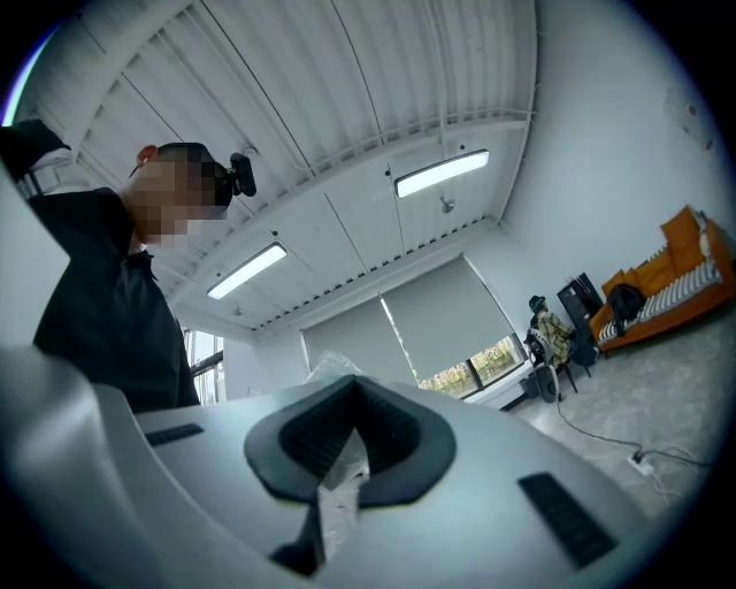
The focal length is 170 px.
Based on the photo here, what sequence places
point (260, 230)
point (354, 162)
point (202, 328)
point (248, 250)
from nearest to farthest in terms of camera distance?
point (354, 162) < point (260, 230) < point (248, 250) < point (202, 328)

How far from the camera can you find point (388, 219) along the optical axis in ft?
7.220

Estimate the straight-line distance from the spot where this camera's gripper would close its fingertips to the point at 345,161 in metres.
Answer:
1.834

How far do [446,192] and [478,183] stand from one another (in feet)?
2.049

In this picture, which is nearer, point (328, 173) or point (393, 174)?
point (328, 173)

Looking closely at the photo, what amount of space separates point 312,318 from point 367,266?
1.478 metres

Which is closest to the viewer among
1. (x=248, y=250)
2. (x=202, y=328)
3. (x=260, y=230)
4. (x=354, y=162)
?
(x=354, y=162)

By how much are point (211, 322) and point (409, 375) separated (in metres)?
3.517

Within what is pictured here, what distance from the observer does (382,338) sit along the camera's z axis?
2.887m

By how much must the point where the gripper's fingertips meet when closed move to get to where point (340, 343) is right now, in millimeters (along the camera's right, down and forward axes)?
(-339, 843, 2964)

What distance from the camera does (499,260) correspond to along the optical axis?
2.592m

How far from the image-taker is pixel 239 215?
1.470 metres

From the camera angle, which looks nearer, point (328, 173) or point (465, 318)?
point (328, 173)

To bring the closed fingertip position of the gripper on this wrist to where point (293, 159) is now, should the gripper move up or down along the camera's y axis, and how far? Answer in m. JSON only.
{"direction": "up", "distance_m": 1.233}

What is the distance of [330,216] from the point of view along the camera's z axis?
6.229ft

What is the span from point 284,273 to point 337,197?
1.321m

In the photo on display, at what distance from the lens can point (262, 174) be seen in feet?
4.096

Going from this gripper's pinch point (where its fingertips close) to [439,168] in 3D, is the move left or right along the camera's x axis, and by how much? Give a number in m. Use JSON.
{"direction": "right", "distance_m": 0.763}

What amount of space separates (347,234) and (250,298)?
1883 millimetres

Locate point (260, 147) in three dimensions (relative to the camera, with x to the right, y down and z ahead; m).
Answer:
(-0.814, -1.199, 1.052)

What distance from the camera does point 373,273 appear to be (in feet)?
10.184

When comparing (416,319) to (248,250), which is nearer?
(248,250)

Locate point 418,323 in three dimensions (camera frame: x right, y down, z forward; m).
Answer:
(0.969, 0.500, 2.798)

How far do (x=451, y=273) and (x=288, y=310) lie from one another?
3155 millimetres

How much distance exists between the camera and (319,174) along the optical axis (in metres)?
1.438

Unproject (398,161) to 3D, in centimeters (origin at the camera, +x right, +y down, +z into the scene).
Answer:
(40.4, -139.3, 154.6)

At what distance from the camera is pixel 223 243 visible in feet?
5.161
